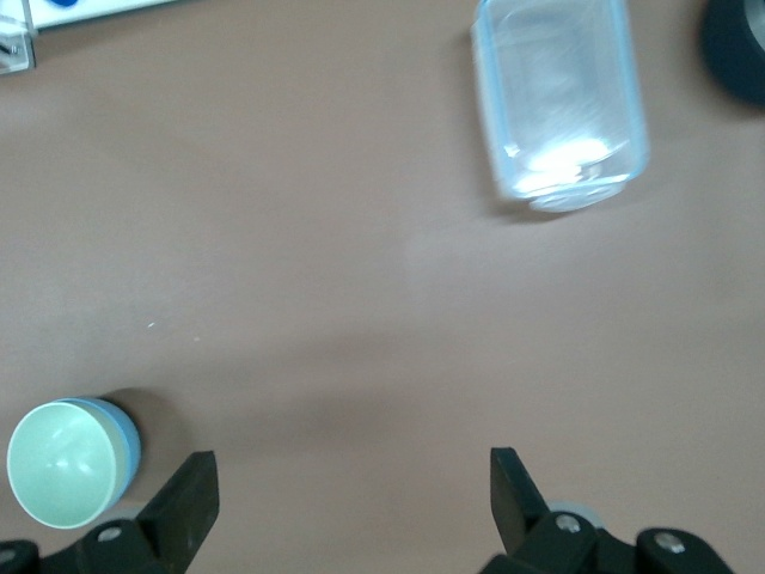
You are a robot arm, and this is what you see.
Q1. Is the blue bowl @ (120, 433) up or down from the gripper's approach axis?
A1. down

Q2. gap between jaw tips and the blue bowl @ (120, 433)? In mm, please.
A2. 443mm

